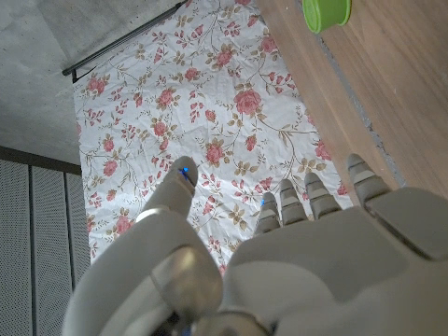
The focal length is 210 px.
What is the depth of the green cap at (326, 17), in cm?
21.9
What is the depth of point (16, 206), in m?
1.113
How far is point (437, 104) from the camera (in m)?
0.158
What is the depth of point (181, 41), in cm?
75.3
